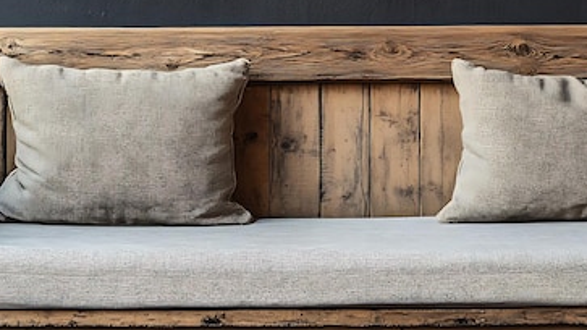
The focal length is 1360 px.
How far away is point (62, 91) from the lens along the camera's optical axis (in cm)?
346

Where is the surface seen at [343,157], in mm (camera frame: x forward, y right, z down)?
(3704, 137, -20)

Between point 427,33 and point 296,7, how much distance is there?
1.20 ft

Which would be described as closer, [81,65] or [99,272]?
[99,272]

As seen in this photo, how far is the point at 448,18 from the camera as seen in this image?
3.73 m

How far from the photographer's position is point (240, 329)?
2996mm

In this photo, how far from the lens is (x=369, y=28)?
367 centimetres

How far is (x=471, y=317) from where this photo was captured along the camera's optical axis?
2972mm

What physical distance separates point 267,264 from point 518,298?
0.55 m

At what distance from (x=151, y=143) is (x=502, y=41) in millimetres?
984

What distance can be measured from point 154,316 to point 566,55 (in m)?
1.39

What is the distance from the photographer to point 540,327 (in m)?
3.00

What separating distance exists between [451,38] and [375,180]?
0.43 metres

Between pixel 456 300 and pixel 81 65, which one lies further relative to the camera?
pixel 81 65

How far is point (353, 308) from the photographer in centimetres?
298

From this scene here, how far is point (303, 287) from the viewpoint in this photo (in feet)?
9.72

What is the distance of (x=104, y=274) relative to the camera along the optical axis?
9.72ft

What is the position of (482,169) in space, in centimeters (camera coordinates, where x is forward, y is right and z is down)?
(345, 48, 1)

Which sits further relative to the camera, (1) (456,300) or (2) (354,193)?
(2) (354,193)

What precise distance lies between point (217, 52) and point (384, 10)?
473 mm

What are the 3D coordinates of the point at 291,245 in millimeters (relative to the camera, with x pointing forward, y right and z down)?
(3074, -4, 181)
